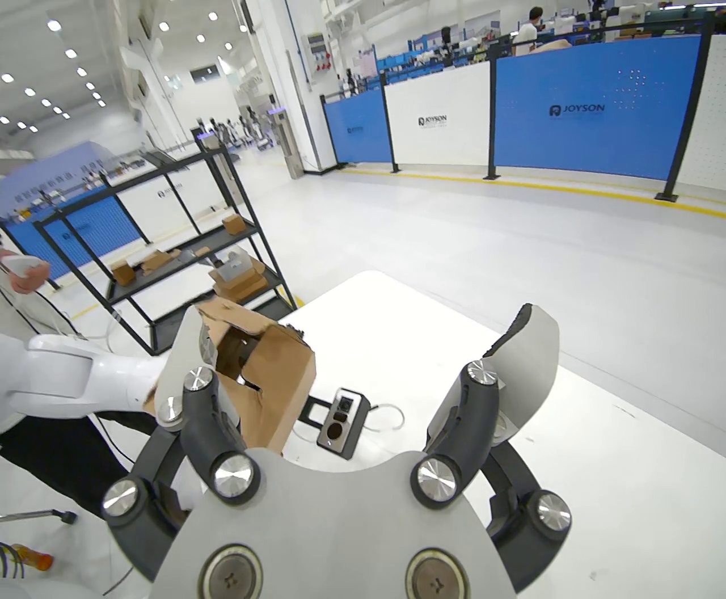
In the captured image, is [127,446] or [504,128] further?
[504,128]

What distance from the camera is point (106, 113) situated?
4280mm

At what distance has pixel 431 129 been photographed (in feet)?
9.902

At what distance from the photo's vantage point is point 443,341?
1.806ft

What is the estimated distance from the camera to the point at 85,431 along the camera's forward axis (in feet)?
2.302

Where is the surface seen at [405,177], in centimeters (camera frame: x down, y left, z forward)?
(-155.1, -79.8, 348.9)

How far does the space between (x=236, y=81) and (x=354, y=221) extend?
435.6 cm

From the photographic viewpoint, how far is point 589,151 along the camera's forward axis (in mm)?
2091

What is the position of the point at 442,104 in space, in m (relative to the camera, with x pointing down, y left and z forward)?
(-2.052, -1.060, 2.778)

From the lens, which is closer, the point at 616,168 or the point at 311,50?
the point at 616,168

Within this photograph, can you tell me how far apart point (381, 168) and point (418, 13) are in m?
2.666

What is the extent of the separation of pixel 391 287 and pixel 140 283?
3.925 ft

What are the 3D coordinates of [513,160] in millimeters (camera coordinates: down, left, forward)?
(-1363, -1697, 2594)

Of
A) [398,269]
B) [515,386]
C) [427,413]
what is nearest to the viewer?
[515,386]

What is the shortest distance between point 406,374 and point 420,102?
3443mm

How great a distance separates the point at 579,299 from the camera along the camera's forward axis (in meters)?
1.338

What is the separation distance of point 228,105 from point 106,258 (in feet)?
11.221

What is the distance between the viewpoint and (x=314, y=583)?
0.144 feet

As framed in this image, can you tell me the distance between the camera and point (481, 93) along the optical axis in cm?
245.7

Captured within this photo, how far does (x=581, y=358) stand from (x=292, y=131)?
4.661 m

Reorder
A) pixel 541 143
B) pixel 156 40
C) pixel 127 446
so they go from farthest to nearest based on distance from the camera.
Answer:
pixel 156 40
pixel 541 143
pixel 127 446

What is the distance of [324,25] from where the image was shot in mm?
3540

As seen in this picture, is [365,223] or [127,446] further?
[365,223]
